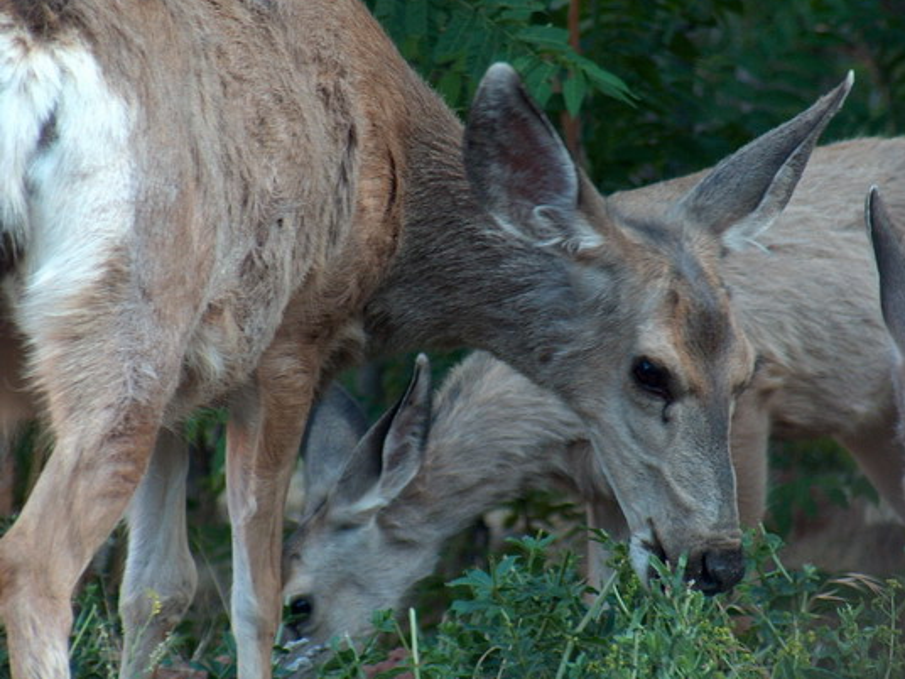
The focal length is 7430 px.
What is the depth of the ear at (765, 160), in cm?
645.0
